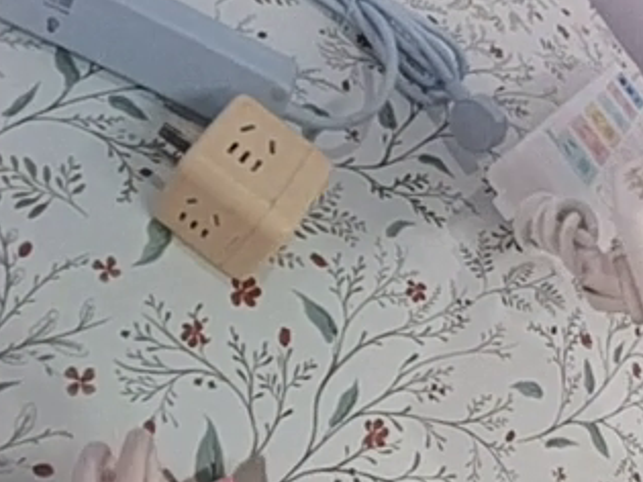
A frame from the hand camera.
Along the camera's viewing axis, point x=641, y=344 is 18.8 inches out.
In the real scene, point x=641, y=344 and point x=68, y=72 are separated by 16.8 inches, point to point.
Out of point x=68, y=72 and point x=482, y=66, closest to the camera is point x=68, y=72.
